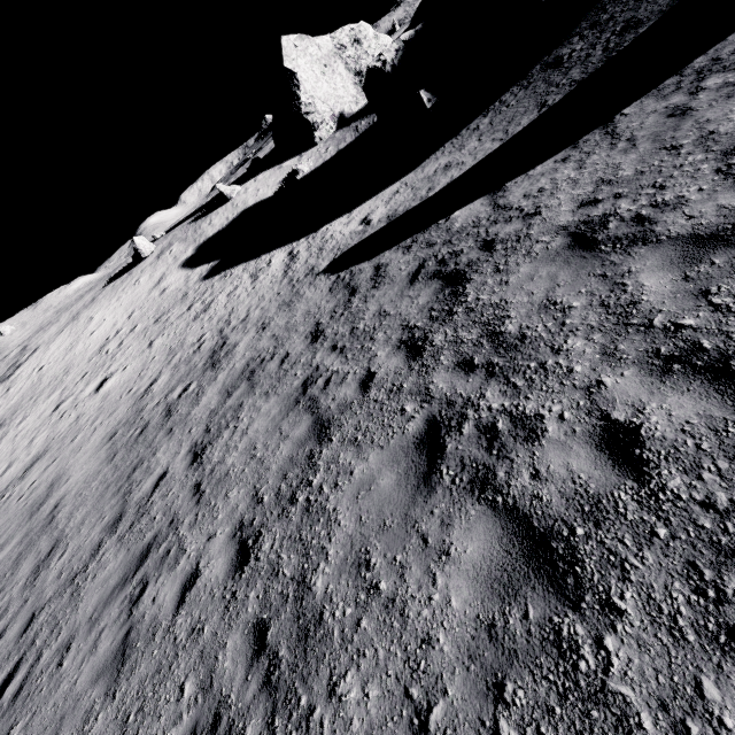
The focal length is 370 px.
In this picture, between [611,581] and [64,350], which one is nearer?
[611,581]

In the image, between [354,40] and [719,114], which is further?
[354,40]

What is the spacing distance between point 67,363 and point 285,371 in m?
22.7

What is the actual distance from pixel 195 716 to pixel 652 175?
9.57m

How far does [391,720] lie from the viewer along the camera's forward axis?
8.90 ft

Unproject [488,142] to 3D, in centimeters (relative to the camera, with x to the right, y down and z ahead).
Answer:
(478, -886, 1451)

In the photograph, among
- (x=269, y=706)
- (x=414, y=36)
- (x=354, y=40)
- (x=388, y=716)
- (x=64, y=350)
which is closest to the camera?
(x=388, y=716)

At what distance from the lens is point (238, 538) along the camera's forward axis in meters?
5.48

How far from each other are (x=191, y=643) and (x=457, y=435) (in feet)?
13.5

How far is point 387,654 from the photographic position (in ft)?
10.0

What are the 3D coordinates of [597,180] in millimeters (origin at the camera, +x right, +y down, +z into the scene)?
(4437, -3596, 7082)

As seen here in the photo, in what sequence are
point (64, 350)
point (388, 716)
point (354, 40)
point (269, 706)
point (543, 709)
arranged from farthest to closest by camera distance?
point (354, 40), point (64, 350), point (269, 706), point (388, 716), point (543, 709)

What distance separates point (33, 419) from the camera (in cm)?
1955

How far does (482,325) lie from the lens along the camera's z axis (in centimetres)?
578

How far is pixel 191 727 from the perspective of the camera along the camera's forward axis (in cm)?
368

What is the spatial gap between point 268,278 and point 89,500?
469 inches

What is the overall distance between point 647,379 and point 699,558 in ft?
5.41

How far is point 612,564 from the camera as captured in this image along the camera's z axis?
2.59m

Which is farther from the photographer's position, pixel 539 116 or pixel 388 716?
pixel 539 116

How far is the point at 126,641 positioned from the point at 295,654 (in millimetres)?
3373

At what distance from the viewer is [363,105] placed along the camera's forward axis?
33688mm

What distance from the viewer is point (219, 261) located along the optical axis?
25547 mm

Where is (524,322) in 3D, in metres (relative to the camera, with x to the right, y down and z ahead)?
(2.22, -0.64, 5.21)
